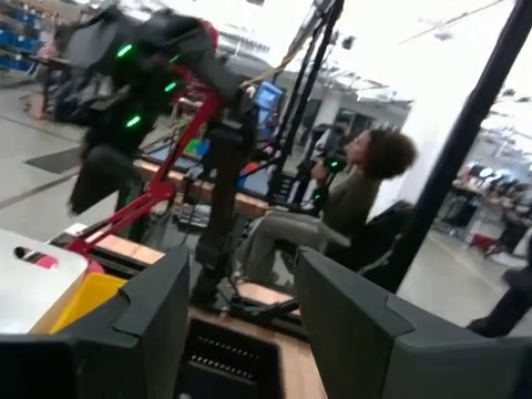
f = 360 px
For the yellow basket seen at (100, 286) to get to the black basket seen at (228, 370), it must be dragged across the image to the right.
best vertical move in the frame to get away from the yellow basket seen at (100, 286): up
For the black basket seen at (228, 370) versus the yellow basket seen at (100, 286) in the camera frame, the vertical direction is down.
